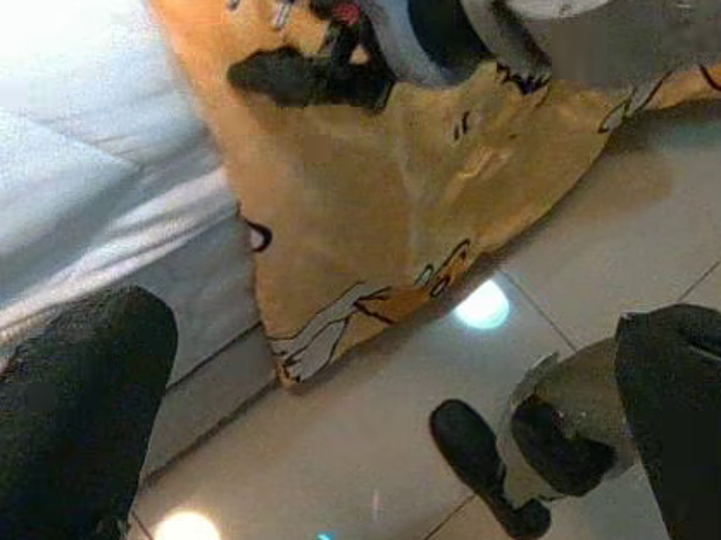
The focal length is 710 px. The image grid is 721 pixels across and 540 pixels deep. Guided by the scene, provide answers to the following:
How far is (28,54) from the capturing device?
0.30 m

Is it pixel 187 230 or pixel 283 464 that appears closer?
pixel 187 230

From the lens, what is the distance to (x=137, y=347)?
0.09 m

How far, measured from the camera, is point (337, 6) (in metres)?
0.27

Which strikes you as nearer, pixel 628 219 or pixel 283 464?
pixel 283 464

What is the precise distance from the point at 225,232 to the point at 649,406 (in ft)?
1.08

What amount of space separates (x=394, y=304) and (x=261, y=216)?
1.035 ft

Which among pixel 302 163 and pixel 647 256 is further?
pixel 647 256

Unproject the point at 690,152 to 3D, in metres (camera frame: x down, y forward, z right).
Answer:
(-0.163, 0.994, 0.461)

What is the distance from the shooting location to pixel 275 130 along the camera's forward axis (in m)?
0.35

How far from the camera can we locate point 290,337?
579mm

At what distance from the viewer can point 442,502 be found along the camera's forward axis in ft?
2.63

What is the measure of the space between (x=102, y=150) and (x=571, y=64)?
207 millimetres

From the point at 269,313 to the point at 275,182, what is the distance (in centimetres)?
16.3

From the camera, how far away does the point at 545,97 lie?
1.802 ft

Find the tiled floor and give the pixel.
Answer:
[604,270]

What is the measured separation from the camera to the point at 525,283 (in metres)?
0.89

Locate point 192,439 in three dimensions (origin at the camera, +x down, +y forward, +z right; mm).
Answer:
(173, 707, -171)
